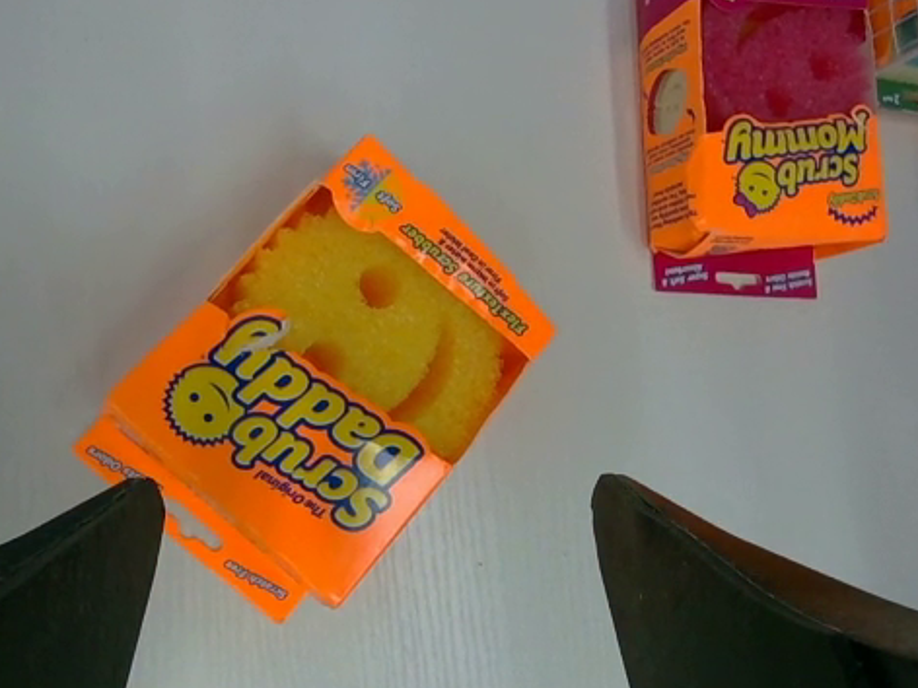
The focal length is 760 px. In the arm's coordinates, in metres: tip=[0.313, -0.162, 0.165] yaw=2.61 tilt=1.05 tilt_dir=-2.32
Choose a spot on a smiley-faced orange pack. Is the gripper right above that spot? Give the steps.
Smiley-faced orange pack: pixel (314, 399)
Going straight down, the gripper lands at: (266, 500)
Gap right in the image ≈ 0.015 m
Gap up in the image ≈ 0.033 m
Image right, in the arm's axes = (cos(yaw), sin(yaw)) = (cos(2.61), sin(2.61)) = (-0.862, 0.507)
Image up, in the arm's axes = (-sin(yaw), cos(yaw)) = (-0.507, -0.862)
Move = gap right × image right + gap up × image up = 0.015 × (-0.862, 0.507) + 0.033 × (-0.507, -0.862) = (-0.030, -0.021) m
New position = tip + move = (0.313, -0.162) + (-0.030, -0.021) = (0.283, -0.183) m
Distance to move = √((-0.030)² + (-0.021)²) = 0.037 m
Lined up (within 0.02 m)? 0.037 ≥ 0.02, so no
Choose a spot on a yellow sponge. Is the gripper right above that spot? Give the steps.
Yellow sponge: pixel (370, 315)
Going straight down, the gripper lands at: (266, 500)
Gap right in the image ≈ 0.036 m
Gap up in the image ≈ 0.064 m
Image right, in the arm's axes = (cos(yaw), sin(yaw)) = (cos(2.61), sin(2.61)) = (-0.862, 0.507)
Image up, in the arm's axes = (-sin(yaw), cos(yaw)) = (-0.507, -0.862)
Move = gap right × image right + gap up × image up = 0.036 × (-0.862, 0.507) + 0.064 × (-0.507, -0.862) = (-0.063, -0.037) m
New position = tip + move = (0.313, -0.162) + (-0.063, -0.037) = (0.250, -0.199) m
Distance to move = √((-0.063)² + (-0.037)²) = 0.073 m
Lined up (within 0.02 m)? 0.073 ≥ 0.02, so no
